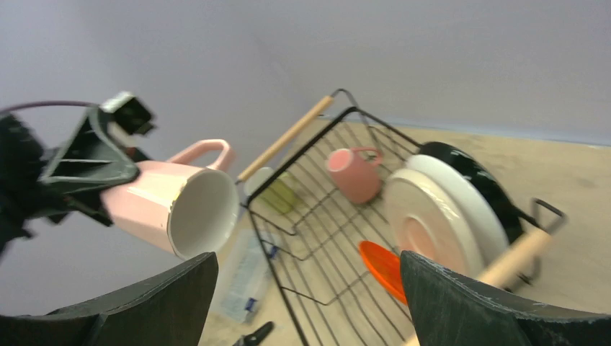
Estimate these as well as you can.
Tell the distance of the fingers tips to the mug near (x=174, y=207). In centimeters, please. No need to be exact. Just the number.
15
